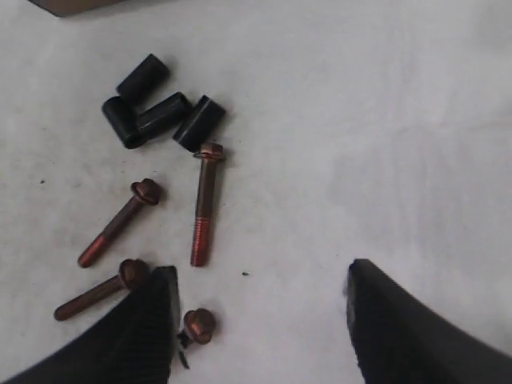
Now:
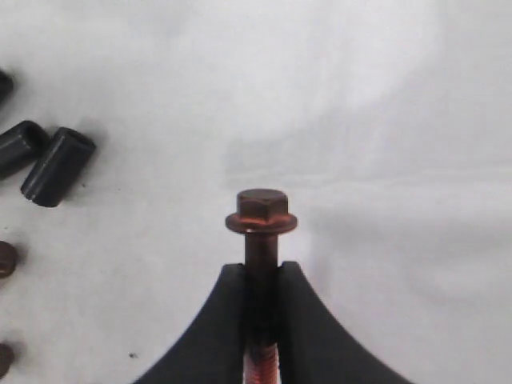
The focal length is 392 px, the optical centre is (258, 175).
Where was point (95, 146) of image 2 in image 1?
[224, 111]
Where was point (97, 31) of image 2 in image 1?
[235, 30]
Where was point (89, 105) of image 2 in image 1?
[224, 81]
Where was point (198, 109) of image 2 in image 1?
[307, 80]
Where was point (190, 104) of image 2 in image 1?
[301, 77]
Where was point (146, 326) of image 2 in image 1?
[256, 249]
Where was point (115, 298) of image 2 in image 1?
[233, 227]
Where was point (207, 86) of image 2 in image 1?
[315, 63]
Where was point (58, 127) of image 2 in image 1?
[201, 98]
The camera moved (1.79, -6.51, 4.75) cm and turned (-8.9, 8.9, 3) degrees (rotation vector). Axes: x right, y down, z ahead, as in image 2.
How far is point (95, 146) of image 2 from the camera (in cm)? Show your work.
Match in image 1: (224, 111)
Lens distortion: small
Without the rotation = (224, 111) rotated by (8.9, -8.9, -3) degrees = (153, 47)
Shift in y = 47 − 146 = -99 px
Pixels from centre = 47 − 175 = -128 px
Depth = (focal length × move down − pixels from centre × move ahead) / shift = (392 × (-6.51) − (-128) × 4.75) / (-99) = (-2551.92 − (-608)) / (-99) = -1943.92 / (-99) = 19.6 cm
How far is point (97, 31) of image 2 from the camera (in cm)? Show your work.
Match in image 1: (235, 30)
Lens distortion: small
Without the rotation = (235, 30) rotated by (8.9, -8.9, -3) degrees = (158, -46)
Shift in y = -46 − 31 = -77 px
Pixels from centre = -46 − 175 = -221 px
Depth = (focal length × move down − pixels from centre × move ahead) / shift = (392 × (-6.51) − (-221) × 4.75) / (-77) = (-2551.92 − (-1049.75)) / (-77) = -1502.17 / (-77) = 19.5 cm
